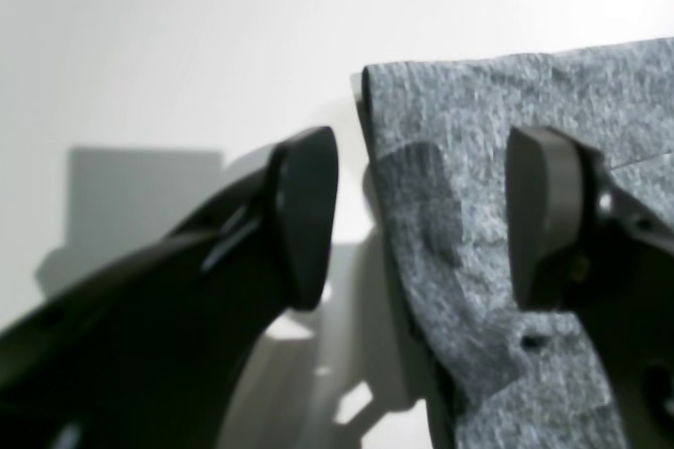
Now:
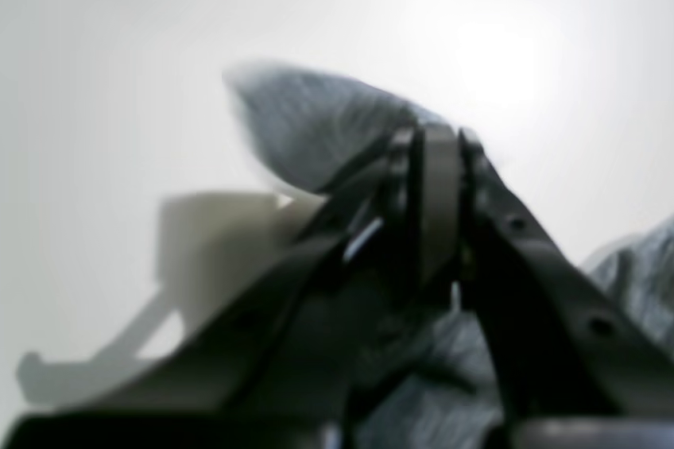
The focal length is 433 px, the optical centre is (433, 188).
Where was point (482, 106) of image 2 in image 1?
out of view
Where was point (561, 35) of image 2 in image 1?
out of view
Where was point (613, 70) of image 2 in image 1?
out of view
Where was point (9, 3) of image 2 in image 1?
out of view
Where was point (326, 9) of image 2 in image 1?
out of view
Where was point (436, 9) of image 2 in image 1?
out of view
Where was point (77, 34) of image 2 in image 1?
out of view
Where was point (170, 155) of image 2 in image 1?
out of view
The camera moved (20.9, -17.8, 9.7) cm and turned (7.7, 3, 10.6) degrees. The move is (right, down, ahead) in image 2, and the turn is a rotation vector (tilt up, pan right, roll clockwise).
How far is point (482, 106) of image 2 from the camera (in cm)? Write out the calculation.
Same point in image 1: out of view, so can't triangulate
Estimated depth: about 21.3 cm
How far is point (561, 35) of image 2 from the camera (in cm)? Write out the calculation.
Same point in image 1: out of view, so can't triangulate
Estimated depth: about 24.0 cm
